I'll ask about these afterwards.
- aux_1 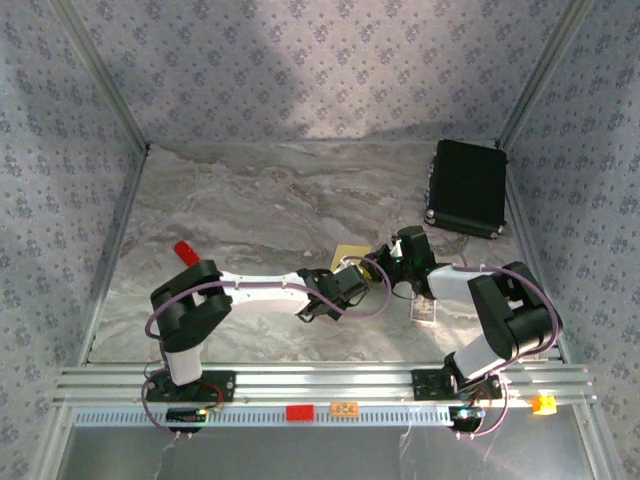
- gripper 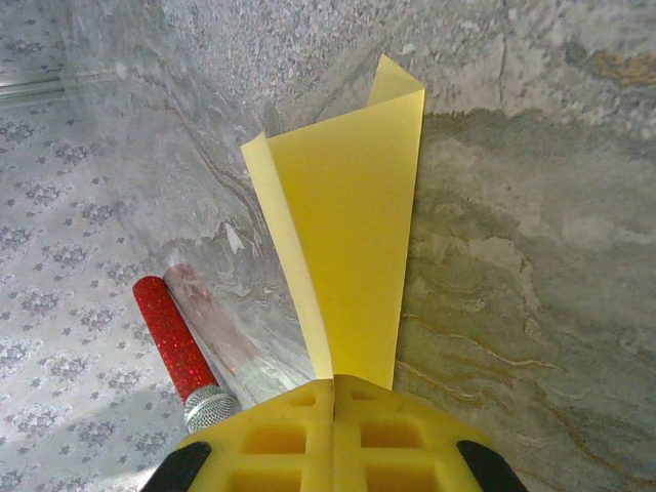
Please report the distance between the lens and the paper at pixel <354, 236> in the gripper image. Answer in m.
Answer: Roughly 0.108m.
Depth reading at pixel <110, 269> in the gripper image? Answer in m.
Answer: Roughly 0.692m.
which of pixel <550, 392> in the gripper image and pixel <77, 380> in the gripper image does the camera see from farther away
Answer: Pixel <77, 380> in the gripper image.
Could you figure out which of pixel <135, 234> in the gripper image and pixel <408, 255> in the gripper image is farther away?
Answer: Pixel <135, 234> in the gripper image.
